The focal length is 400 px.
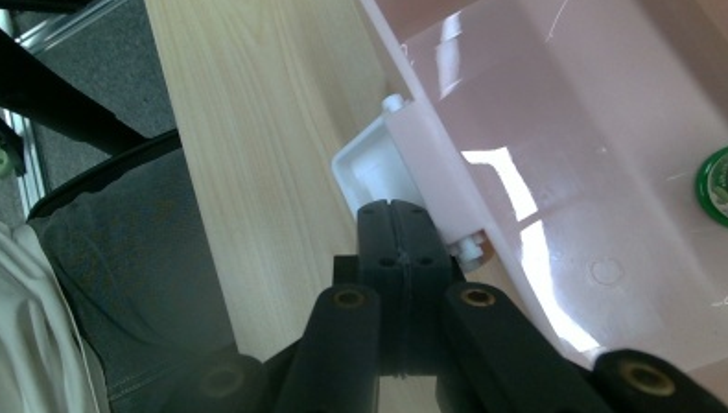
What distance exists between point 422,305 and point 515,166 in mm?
143

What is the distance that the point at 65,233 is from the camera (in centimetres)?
33.8

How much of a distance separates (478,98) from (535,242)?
79 mm

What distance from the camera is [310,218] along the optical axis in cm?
22.7

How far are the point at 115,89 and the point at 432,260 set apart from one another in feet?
4.16

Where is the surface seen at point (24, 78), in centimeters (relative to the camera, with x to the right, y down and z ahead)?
(-30.2, -11.4, 34.8)

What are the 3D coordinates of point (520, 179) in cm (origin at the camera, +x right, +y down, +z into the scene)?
(7.9, -1.3, 20.3)

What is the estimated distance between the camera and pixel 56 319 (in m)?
0.29

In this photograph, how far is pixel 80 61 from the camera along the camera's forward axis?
1.13 meters

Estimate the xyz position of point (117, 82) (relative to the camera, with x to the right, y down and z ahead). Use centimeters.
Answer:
(-68.1, -34.4, 108.6)

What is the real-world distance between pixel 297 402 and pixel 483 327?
0.03m

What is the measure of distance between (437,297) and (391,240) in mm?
18

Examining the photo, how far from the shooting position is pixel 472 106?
21.2 cm

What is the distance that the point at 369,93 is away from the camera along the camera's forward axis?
230mm

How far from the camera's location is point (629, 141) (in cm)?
19.5

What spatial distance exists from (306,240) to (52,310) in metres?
0.21

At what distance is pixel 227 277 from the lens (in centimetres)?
23.3

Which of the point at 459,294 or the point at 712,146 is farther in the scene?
the point at 712,146

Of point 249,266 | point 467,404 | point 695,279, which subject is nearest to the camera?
point 467,404

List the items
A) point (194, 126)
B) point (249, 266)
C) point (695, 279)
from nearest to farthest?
point (695, 279)
point (249, 266)
point (194, 126)

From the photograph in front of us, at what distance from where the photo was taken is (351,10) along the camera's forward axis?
239 millimetres

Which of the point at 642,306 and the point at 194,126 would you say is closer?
the point at 642,306

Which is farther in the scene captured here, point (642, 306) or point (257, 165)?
point (257, 165)
